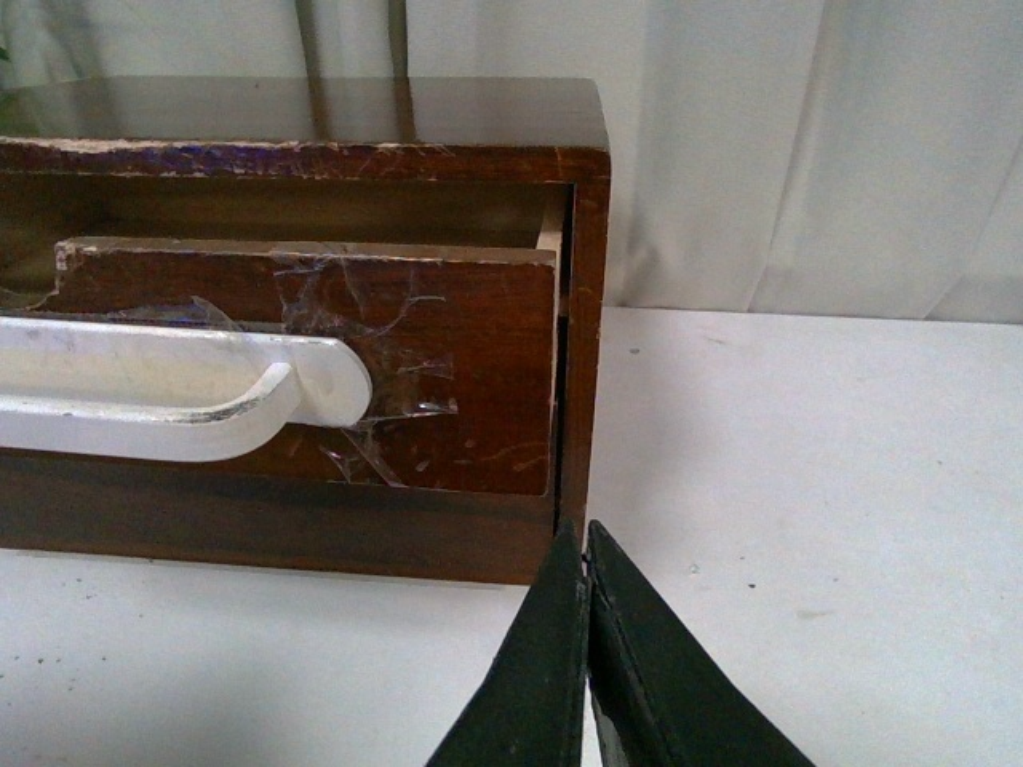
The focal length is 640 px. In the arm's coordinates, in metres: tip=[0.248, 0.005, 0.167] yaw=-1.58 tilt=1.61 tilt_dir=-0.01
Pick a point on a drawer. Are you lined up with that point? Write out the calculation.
Drawer: at (432, 278)
Spot straight below the gripper: below the image
Error right in the image: about -0.030 m
Error up in the image: about 0.086 m
Image right, in the arm's axes = (cos(yaw), sin(yaw)) = (cos(-1.58), sin(-1.58)) = (-0.009, -1.000)
Image up, in the arm's axes = (-sin(yaw), cos(yaw)) = (1.000, -0.009)
Move = error right * image right + error up * image up = -0.030 * (-0.009, -1.000) + 0.086 * (1.000, -0.009) = (0.086, 0.029) m
Target = tip + move = (0.248, 0.005) + (0.086, 0.029) = (0.334, 0.034) m
Distance to move = sqrt(0.086^2 + 0.029^2) = 0.091 m
Lined up (within 0.02 m)? 0.091 >= 0.02, so no
